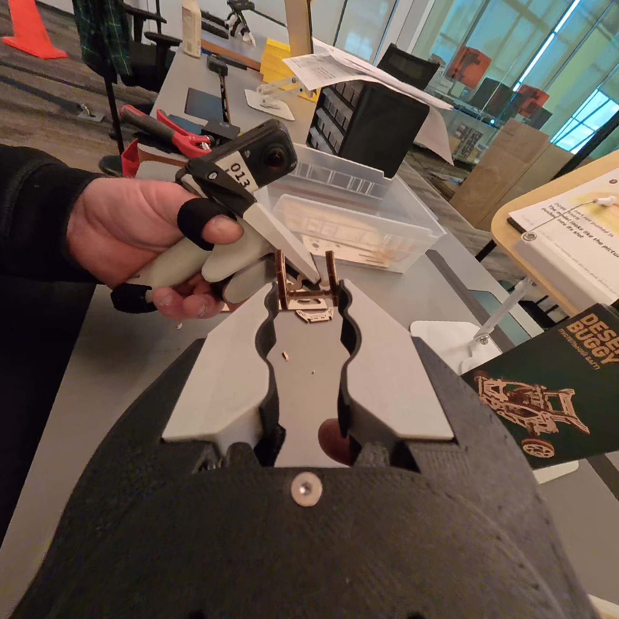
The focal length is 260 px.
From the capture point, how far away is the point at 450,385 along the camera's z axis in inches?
2.98

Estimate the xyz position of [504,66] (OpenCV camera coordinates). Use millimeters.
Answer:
(3098, -3850, 4121)

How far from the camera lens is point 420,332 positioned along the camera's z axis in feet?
1.300

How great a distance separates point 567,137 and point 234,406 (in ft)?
21.244

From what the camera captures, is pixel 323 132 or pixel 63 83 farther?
pixel 63 83

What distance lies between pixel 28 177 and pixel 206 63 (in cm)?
129.6

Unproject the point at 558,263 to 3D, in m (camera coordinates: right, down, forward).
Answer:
(0.242, -0.044, 0.253)

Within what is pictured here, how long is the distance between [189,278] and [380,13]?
5519 mm

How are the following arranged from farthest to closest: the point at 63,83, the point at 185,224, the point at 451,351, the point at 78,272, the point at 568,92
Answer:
the point at 568,92 → the point at 63,83 → the point at 451,351 → the point at 78,272 → the point at 185,224

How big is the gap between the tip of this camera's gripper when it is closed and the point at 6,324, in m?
0.270

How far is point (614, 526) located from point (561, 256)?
0.309 m

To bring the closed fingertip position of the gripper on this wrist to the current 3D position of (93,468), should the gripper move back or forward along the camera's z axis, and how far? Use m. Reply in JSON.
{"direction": "back", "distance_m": 0.097}

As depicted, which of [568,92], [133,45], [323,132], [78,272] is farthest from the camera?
[568,92]

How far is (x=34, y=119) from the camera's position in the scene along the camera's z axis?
63.32 inches

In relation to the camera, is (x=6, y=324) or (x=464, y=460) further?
(x=6, y=324)

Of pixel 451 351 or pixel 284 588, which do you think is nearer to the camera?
pixel 284 588

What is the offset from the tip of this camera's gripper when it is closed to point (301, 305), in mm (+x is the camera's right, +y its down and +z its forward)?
(-11, 9, 196)

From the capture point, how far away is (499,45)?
155.17 inches

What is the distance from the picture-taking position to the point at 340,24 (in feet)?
11.995

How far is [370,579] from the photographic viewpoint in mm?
39

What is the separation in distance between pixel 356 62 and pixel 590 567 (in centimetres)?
92.0

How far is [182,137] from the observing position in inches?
19.61

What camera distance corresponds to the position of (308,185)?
1.739 ft

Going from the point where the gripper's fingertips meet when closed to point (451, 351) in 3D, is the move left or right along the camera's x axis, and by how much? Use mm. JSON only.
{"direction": "right", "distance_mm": 212}

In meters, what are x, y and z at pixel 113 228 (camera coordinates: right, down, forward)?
(-0.143, -0.060, 0.190)

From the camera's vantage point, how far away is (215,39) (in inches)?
51.95

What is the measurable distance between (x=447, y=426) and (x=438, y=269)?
1.872 feet
